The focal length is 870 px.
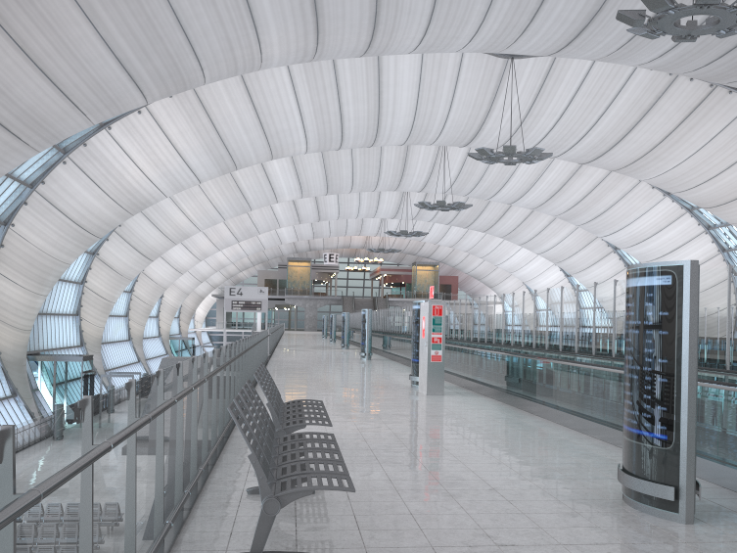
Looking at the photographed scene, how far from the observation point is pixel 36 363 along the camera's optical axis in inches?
1976

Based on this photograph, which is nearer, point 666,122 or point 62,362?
point 666,122

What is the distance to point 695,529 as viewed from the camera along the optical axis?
5.83 m

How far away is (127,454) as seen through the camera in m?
4.37

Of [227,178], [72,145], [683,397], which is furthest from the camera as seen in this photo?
[227,178]

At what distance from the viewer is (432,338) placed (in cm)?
1679

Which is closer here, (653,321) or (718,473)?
(653,321)

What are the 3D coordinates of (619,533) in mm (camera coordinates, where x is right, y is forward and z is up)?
(1681, 5673, -1728)

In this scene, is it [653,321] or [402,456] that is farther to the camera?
[402,456]

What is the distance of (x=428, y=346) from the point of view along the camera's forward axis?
1676 centimetres

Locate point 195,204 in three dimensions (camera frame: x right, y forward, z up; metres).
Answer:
(-12.19, 62.46, 5.08)

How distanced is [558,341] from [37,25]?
17.2 meters

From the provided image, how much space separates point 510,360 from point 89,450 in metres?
12.5

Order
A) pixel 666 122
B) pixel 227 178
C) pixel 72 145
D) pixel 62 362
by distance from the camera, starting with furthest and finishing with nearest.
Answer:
pixel 227 178 → pixel 62 362 → pixel 666 122 → pixel 72 145

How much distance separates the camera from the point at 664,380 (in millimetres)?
6197

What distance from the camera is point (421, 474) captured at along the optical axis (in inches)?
311

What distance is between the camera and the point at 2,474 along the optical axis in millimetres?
2459

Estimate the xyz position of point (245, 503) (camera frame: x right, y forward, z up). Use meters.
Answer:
(-0.93, 6.53, -1.71)

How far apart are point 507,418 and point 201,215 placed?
53.6 metres

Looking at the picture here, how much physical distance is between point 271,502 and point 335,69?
127ft

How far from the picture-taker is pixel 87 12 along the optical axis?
2532 cm

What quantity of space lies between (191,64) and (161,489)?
2575cm

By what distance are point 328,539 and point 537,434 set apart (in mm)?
6019
